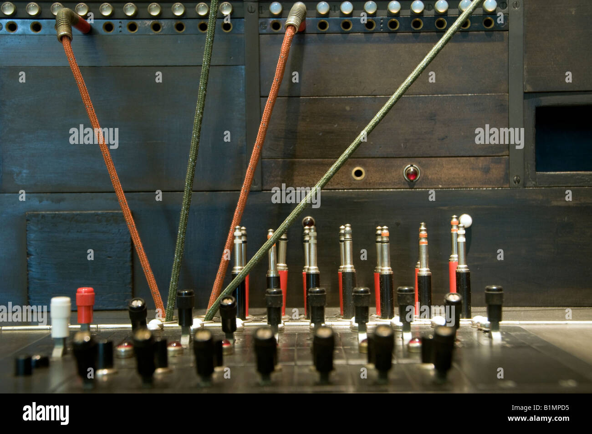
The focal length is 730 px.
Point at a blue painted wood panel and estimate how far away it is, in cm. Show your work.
Pixel: (76, 258)
Opposite edges: (27, 247), (131, 267)
Size in pixels = sqrt((131 - 27)^2 + (267 - 247)^2) = 106 px
Physical size: about 8.8 cm
Distance from the camera = focal length * physical size / size in pixels = 730 * 8.8 / 106 = 60.6 cm
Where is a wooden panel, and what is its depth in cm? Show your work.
Pixel: (385, 63)
Opposite edges: (261, 65), (506, 63)
Size in pixels = sqrt((506 - 261)^2 + (65 - 63)^2) = 245 px
Physical size: about 20.7 cm
Distance from the camera = focal length * physical size / size in pixels = 730 * 20.7 / 245 = 61.7 cm
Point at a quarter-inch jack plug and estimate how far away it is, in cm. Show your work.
Pixel: (312, 266)
Opposite edges: (309, 317), (313, 226)
Size in pixels = sqrt((313 - 309)^2 + (317 - 226)^2) = 91 px
Physical size: about 6.9 cm
Distance from the camera = focal length * physical size / size in pixels = 730 * 6.9 / 91 = 55.4 cm
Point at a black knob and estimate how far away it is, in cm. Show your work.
Pixel: (323, 351)
Opposite edges: (323, 325), (323, 382)
Size in pixels = 382 - 325 = 57 px
Physical size: about 3.2 cm
Distance from the camera = focal length * physical size / size in pixels = 730 * 3.2 / 57 = 41.0 cm
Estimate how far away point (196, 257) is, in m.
0.615
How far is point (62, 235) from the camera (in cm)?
60.3
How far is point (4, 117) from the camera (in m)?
0.617
